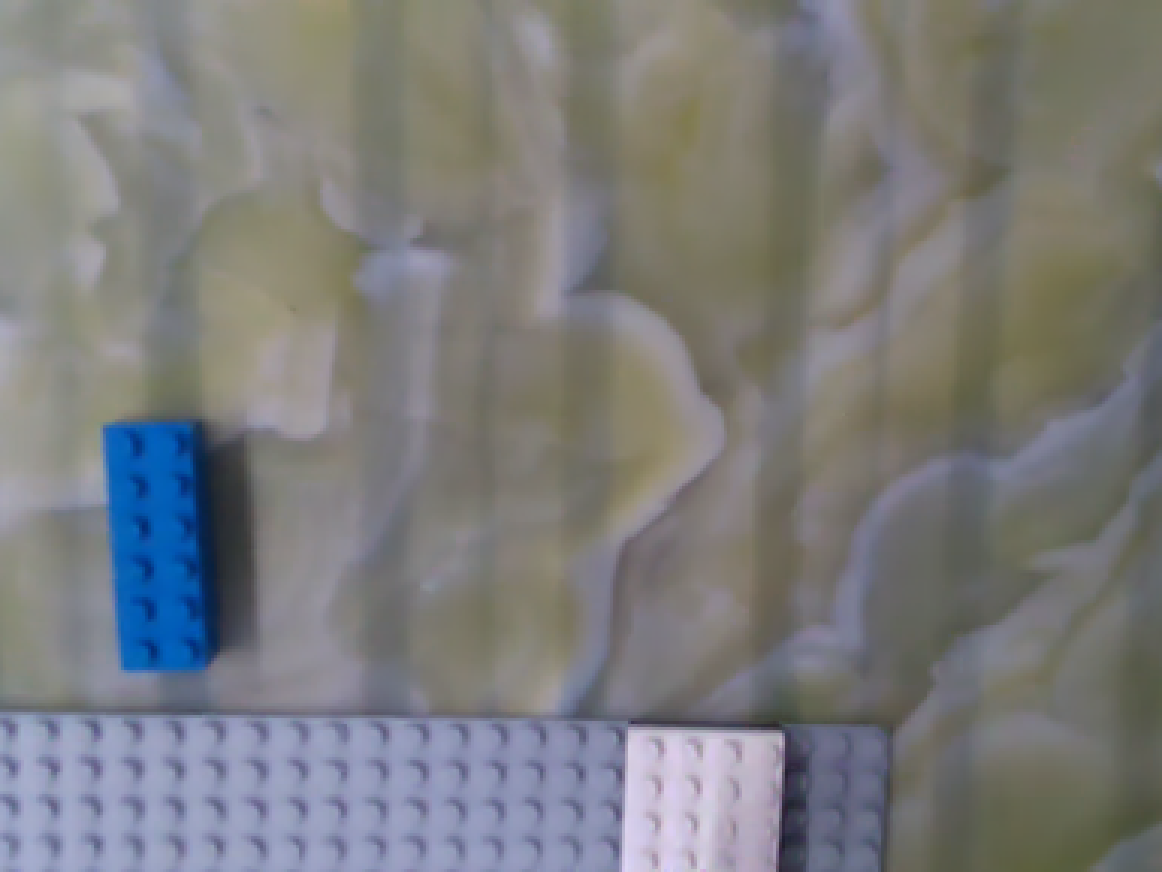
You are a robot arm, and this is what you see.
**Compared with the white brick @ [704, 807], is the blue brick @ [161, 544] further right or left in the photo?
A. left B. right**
A.

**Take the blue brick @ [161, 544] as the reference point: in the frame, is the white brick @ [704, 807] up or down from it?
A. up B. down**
B.

